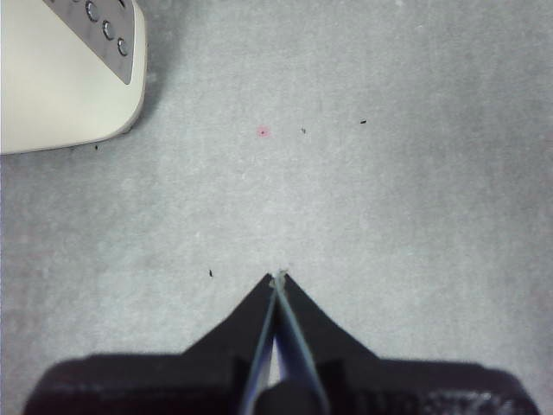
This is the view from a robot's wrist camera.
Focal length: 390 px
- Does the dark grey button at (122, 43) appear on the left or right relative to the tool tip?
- Left.
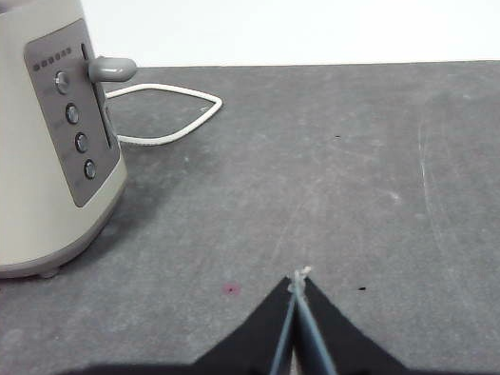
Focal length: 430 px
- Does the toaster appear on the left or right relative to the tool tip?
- Left.
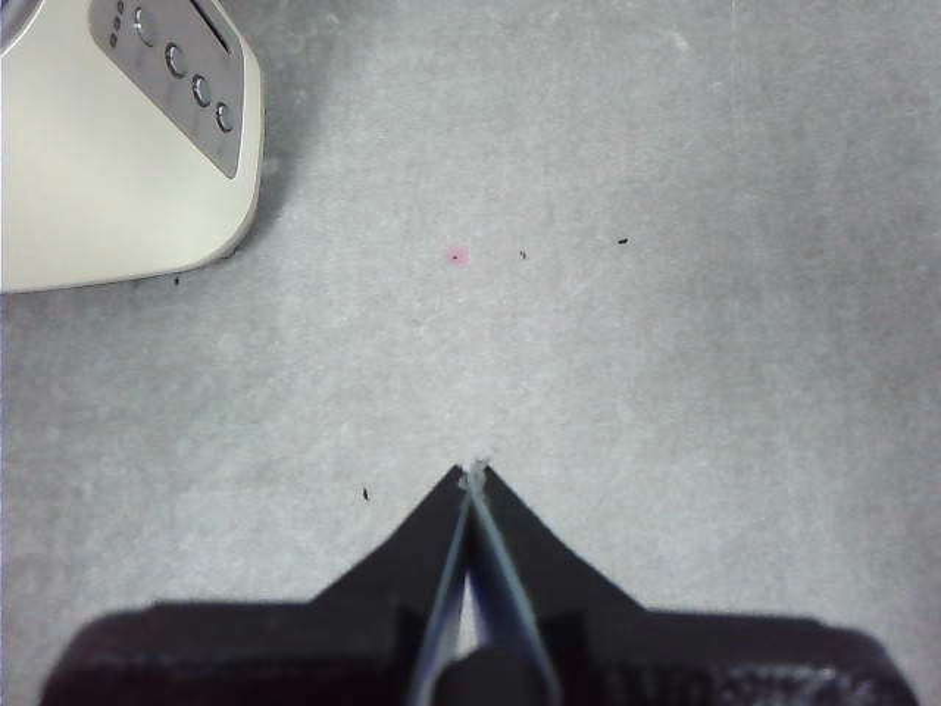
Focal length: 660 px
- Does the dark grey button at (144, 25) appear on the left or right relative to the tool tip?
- Left.
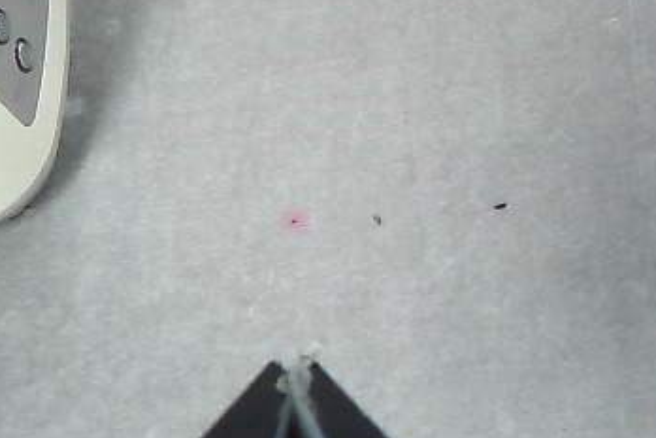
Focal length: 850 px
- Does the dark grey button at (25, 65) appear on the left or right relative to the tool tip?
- Left.
